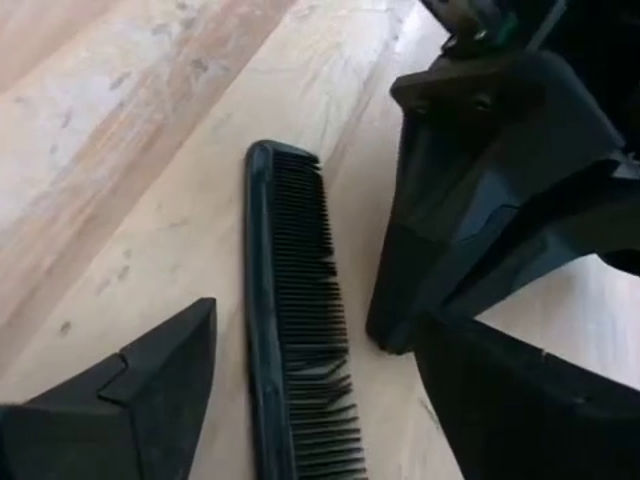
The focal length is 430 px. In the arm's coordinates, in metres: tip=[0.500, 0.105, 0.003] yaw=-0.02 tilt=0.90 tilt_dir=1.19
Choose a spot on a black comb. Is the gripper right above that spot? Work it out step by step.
Black comb: pixel (295, 307)
Going straight down, the gripper lands at: (297, 324)
Gap right in the picture ≈ -0.001 m
Gap up in the picture ≈ 0.005 m
Picture right, in the arm's axes = (cos(yaw), sin(yaw)) = (cos(-0.02), sin(-0.02)) = (1.000, -0.020)
Picture up, in the arm's axes = (-sin(yaw), cos(yaw)) = (0.020, 1.000)
Move = gap right × picture right + gap up × picture up = -0.001 × (1.000, -0.020) + 0.005 × (0.020, 1.000) = (-0.001, 0.005) m
Goal = tip + move = (0.500, 0.105) + (-0.001, 0.005) = (0.499, 0.110) m
Distance to move = √((-0.001)² + 0.005²) = 0.005 m
Lined up (within 0.02 m)? 0.005 < 0.02, so yes
